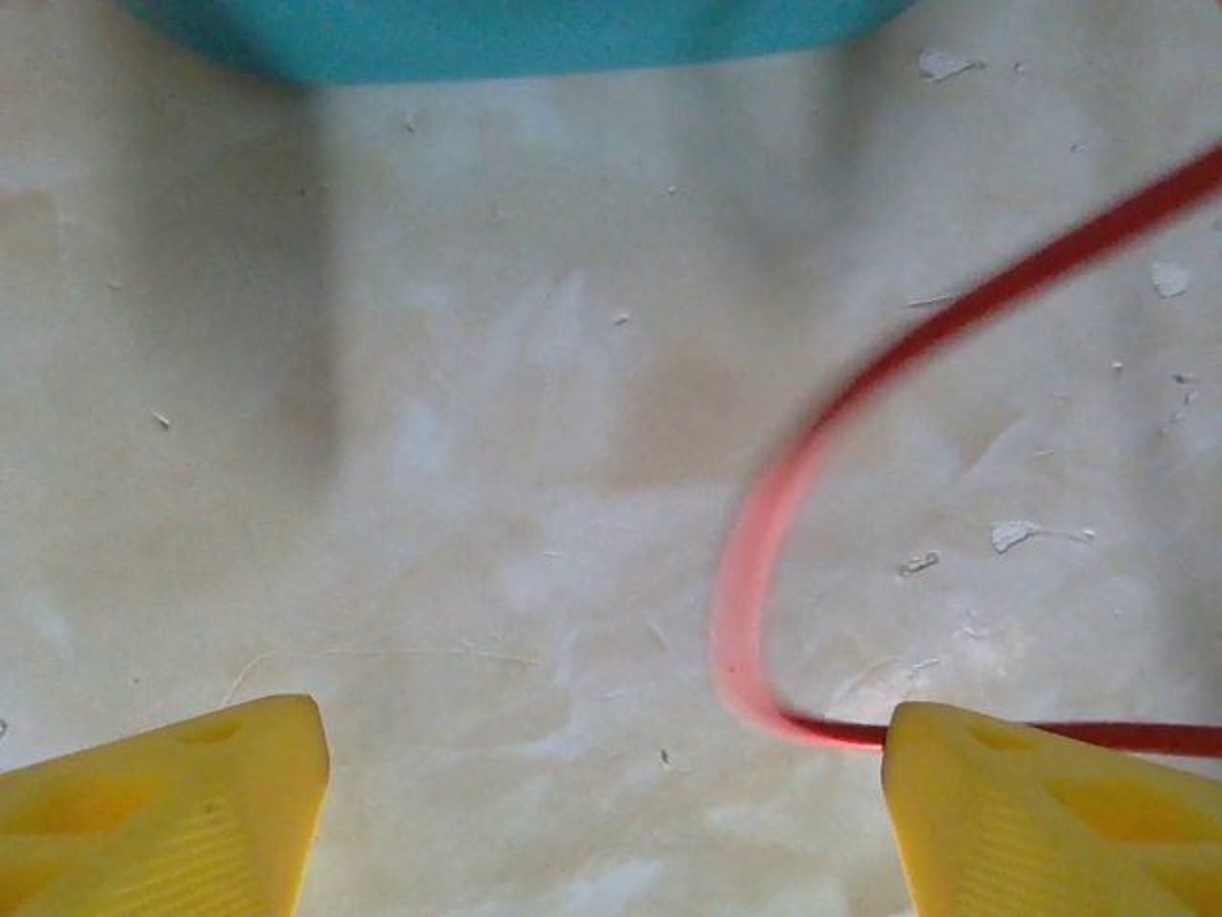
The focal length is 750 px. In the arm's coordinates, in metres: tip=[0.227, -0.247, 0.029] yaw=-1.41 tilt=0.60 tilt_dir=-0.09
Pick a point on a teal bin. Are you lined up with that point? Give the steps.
Teal bin: at (291, 39)
Spot straight below the gripper: (585, 711)
Offset right in the image ≈ -0.045 m
Offset up in the image ≈ 0.097 m
Image right, in the arm's axes = (cos(yaw), sin(yaw)) = (cos(-1.41), sin(-1.41)) = (0.160, -0.987)
Image up, in the arm's axes = (-sin(yaw), cos(yaw)) = (0.987, 0.160)
Move = offset right · image right + offset up · image up = -0.045 · (0.160, -0.987) + 0.097 · (0.987, 0.160) = (0.089, 0.060) m
New position = tip + move = (0.227, -0.247) + (0.089, 0.060) = (0.316, -0.187) m
Distance to move = √(0.089² + 0.060²) = 0.107 m
Lined up (within 0.02 m)? 0.107 ≥ 0.02, so no
